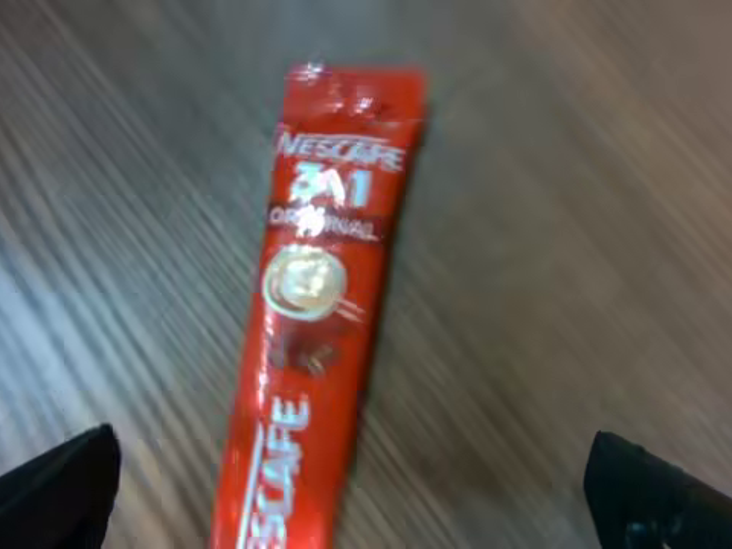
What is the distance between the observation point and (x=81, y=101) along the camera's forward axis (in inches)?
5.14

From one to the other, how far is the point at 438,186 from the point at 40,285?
106 mm

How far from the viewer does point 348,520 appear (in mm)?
117

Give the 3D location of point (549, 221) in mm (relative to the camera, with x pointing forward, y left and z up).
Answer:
(120, -44, 13)

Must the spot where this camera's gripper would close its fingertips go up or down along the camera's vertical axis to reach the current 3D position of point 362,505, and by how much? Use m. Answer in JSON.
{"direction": "down", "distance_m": 0.020}

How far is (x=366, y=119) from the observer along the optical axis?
116mm

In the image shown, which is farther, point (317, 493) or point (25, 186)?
point (25, 186)

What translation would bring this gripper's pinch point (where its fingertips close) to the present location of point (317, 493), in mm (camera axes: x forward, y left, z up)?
(12, 8, -13)

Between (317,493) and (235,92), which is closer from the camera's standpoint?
(317,493)

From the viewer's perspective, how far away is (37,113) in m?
0.131

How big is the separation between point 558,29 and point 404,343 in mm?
87

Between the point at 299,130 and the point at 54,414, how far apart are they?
0.313 feet

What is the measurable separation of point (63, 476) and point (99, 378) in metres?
0.052

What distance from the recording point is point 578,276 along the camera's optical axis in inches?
4.67

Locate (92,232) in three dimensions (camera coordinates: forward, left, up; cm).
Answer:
(12.7, 7.2, 1.1)

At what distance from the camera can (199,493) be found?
120mm

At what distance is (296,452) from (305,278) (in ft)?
0.124

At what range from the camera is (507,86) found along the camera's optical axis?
124 millimetres

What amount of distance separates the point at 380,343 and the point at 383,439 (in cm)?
2.3

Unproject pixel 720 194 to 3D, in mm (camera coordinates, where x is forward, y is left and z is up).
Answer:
(118, -84, 19)

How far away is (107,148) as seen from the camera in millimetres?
129

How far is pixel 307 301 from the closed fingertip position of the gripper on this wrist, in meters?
0.034

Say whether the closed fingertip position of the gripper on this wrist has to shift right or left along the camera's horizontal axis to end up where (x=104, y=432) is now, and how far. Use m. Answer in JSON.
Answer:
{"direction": "left", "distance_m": 0.046}

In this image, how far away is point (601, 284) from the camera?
0.388 feet
